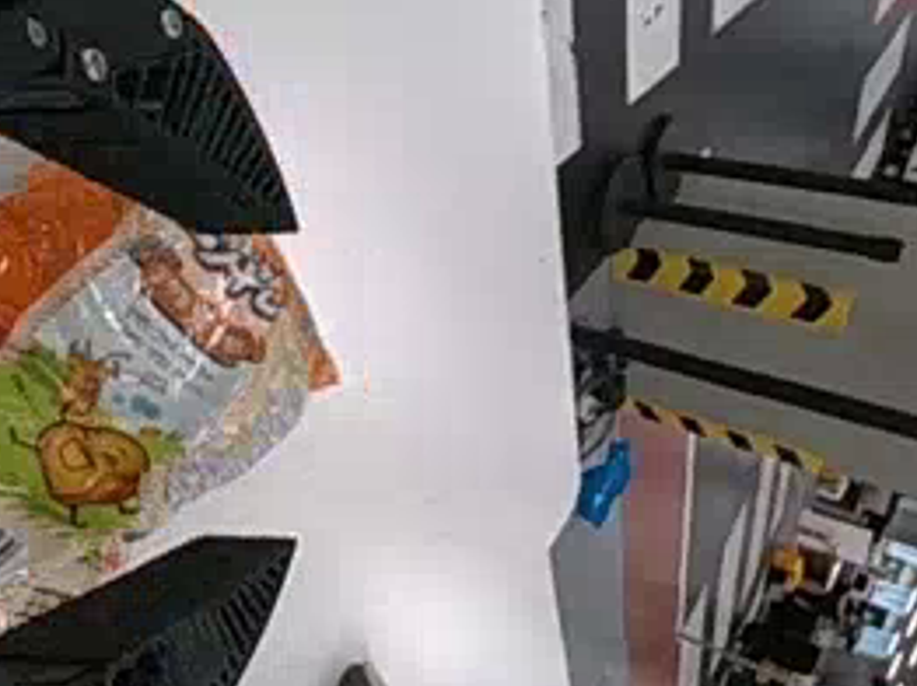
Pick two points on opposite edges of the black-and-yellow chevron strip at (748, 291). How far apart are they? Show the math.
Physical size ≈ 77.5 cm
Edges: (614, 261), (849, 314)
Size in pixels = √((849 − 614)² + (314 − 261)²) = 241 px
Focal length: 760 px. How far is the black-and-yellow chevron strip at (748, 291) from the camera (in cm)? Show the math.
Distance from the camera = focal length × physical size / size in pixels = 760 × 77.5 / 241 = 244.4 cm
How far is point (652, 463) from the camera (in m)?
3.774
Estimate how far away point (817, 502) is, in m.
9.722
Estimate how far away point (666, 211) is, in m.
2.394
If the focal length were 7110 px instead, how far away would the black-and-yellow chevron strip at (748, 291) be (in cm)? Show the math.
Distance from the camera = focal length × physical size / size in pixels = 7110 × 77.5 / 241 = 2286.4 cm
